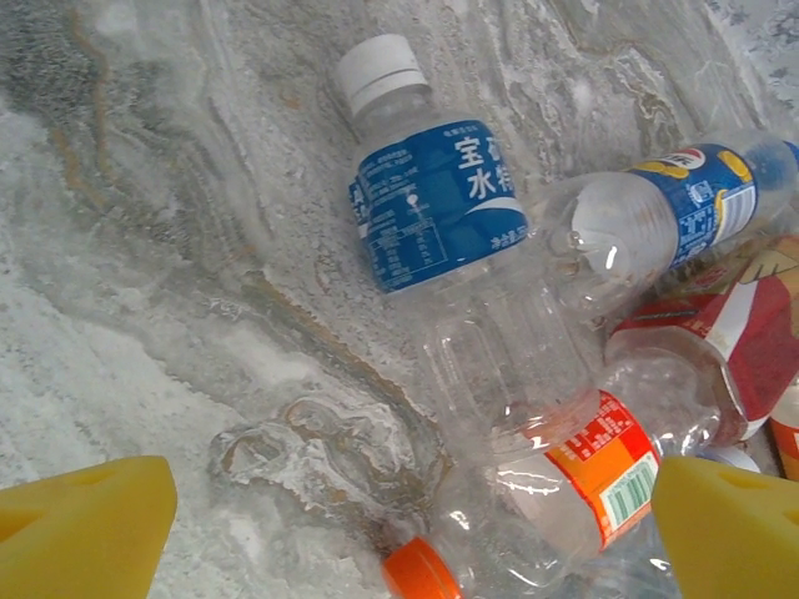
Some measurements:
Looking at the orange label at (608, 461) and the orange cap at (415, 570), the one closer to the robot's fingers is the orange cap.
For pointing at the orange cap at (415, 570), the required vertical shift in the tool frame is down.
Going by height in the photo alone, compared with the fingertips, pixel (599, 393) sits higher.
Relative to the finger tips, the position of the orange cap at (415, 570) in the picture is lower.
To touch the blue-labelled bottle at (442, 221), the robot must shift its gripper 1.0 cm to the right, 2.5 cm up and 8.9 cm forward.
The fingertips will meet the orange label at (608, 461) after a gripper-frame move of 7.6 cm to the right, 6.5 cm down and 7.4 cm forward.
